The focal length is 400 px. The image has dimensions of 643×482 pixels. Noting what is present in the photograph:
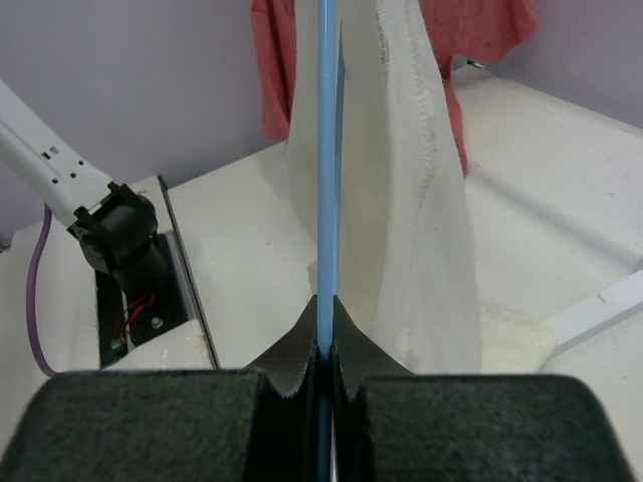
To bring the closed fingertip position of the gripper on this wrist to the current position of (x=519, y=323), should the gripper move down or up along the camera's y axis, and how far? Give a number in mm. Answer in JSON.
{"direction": "down", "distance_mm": 53}

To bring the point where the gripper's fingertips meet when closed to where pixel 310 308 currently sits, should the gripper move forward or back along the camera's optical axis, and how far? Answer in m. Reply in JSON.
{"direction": "back", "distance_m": 0.021}

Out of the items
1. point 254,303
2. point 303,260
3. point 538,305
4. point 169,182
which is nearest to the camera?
point 538,305

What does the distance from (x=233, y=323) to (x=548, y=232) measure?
0.406 m

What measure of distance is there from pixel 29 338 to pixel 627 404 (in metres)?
0.682

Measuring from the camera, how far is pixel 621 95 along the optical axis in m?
0.636

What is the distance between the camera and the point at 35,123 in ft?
1.299

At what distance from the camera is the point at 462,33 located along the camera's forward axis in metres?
0.690

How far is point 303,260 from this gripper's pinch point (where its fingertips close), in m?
0.389

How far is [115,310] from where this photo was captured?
1.741ft

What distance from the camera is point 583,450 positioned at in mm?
30

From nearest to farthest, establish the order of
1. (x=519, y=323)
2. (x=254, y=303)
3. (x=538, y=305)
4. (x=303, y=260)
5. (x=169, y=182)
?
(x=519, y=323) → (x=538, y=305) → (x=254, y=303) → (x=303, y=260) → (x=169, y=182)

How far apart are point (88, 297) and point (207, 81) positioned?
0.419 metres

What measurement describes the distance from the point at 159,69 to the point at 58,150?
325 mm

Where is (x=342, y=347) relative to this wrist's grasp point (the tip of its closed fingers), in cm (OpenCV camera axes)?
(0.4, 0.6, -5.6)

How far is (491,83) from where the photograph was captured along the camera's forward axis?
2.618 feet

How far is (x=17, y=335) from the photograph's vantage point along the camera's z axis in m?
0.529

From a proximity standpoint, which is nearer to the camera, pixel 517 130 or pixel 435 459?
pixel 435 459

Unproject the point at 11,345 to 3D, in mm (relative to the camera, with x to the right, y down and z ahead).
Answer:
(-421, 131, 517)

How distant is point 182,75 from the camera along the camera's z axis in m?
0.685

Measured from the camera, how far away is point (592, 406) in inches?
1.28

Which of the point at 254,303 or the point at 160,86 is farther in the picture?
the point at 160,86

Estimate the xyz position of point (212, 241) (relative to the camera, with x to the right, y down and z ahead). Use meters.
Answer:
(-0.178, -0.009, 0.603)

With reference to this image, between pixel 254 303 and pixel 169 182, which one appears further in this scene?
pixel 169 182

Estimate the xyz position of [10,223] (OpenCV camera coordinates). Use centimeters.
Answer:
(-57.1, -4.3, 69.9)

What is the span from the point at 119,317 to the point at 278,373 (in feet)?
1.713

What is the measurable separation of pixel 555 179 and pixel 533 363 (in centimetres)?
33.2
